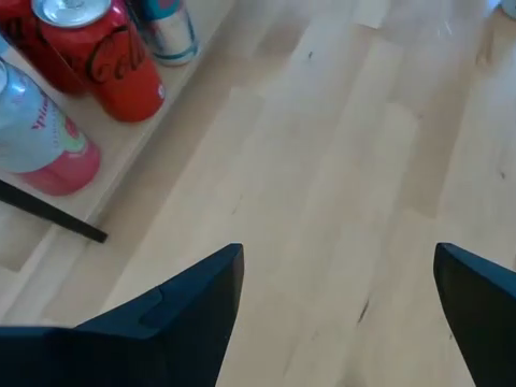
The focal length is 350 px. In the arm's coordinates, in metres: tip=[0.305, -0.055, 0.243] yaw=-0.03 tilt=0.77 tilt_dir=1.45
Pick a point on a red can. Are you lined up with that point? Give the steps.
Red can: at (88, 27)
Where the gripper would land if lowered straight down: (293, 320)
Error right in the picture ≈ -0.161 m
Error up in the picture ≈ 0.189 m
Picture right, in the arm's axes = (cos(yaw), sin(yaw)) = (cos(-0.03), sin(-0.03)) = (1.000, -0.030)
Picture up, in the arm's axes = (-sin(yaw), cos(yaw)) = (0.030, 1.000)
Move = error right × picture right + error up × picture up = -0.161 × (1.000, -0.030) + 0.189 × (0.030, 1.000) = (-0.155, 0.194) m
New position = tip + move = (0.305, -0.055) + (-0.155, 0.194) = (0.150, 0.139) m
Distance to move = √((-0.155)² + 0.194²) = 0.248 m
Lined up (within 0.02 m)? 0.248 ≥ 0.02, so no
